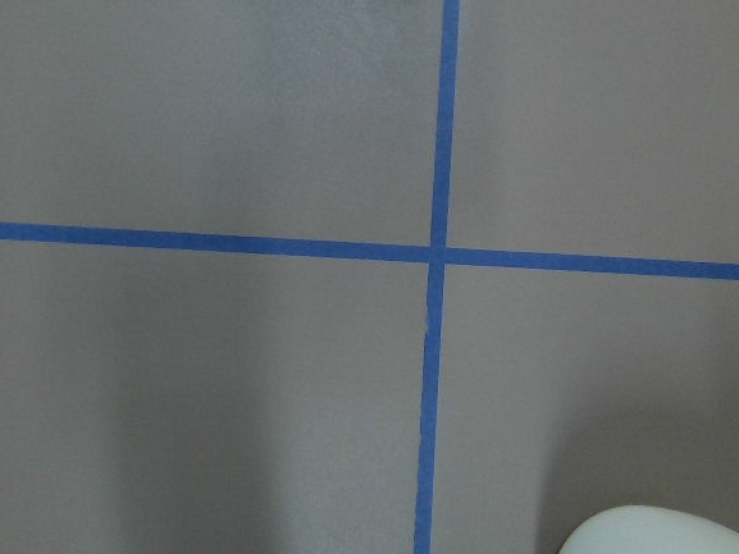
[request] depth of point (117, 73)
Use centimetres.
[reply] 34.7
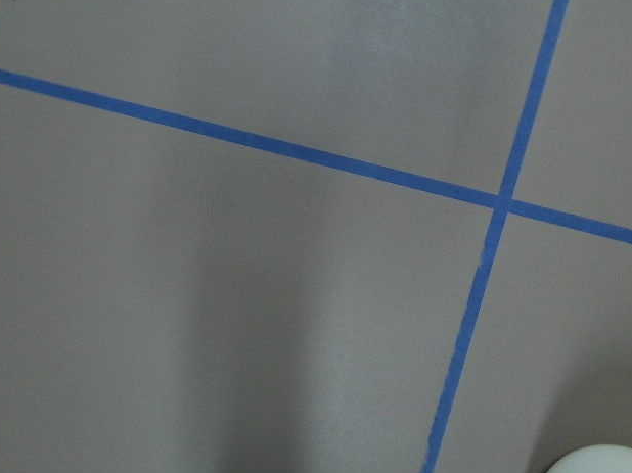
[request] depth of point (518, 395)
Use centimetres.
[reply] 33.9
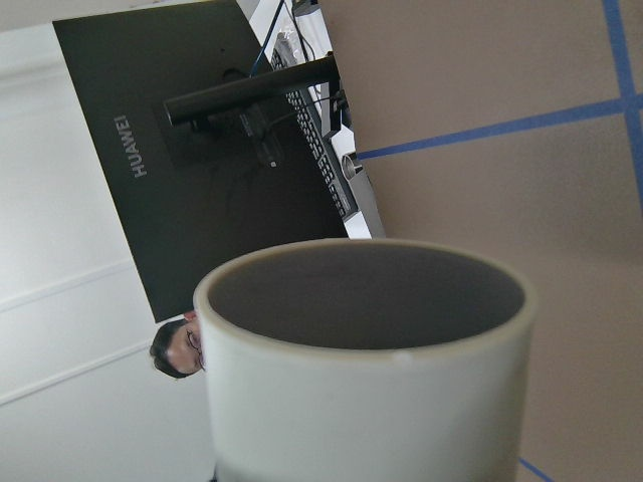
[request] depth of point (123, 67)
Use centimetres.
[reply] 73.2
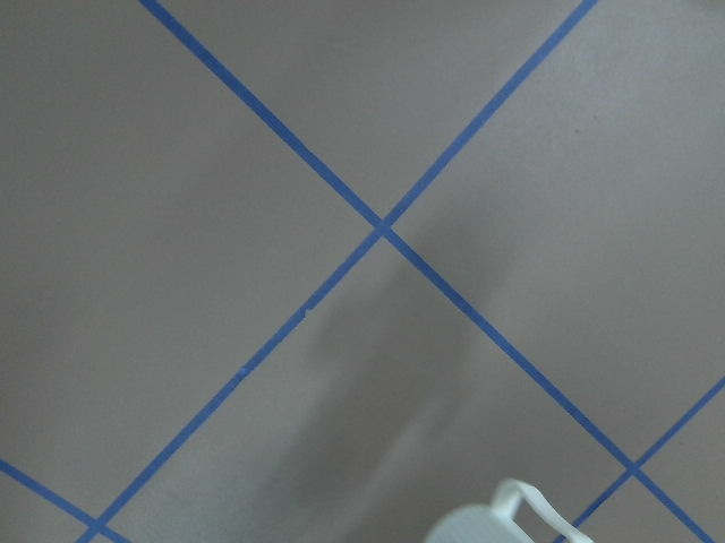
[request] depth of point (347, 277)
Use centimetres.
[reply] 48.2
